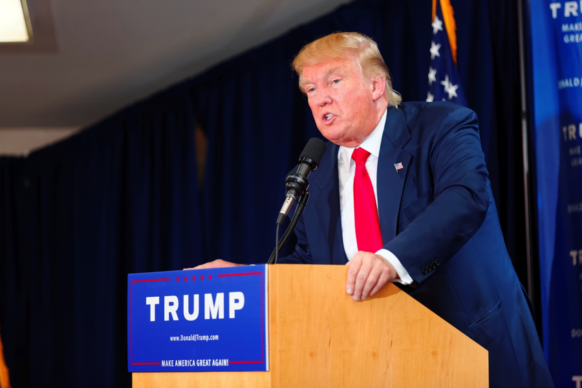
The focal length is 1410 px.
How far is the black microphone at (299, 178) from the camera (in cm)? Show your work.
Edges: (319, 138), (276, 222)
Actual size parallel to the image plane: about 17.8 cm
Apparent size = sqrt((319 - 276)^2 + (222 - 138)^2) = 94 px
Depth = focal length * actual size / apparent size = 1410 * 17.8 / 94 = 267.0 cm
